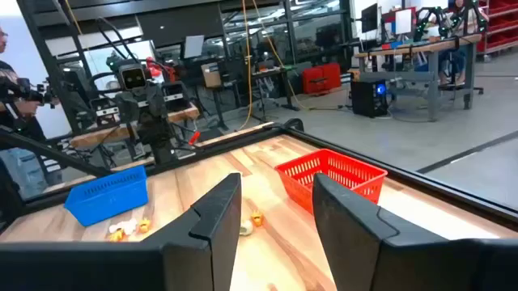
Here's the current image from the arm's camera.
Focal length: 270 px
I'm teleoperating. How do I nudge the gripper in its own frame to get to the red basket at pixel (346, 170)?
139 mm right; 143 mm down; 312 mm forward.

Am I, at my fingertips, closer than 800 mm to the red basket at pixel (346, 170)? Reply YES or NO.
YES.

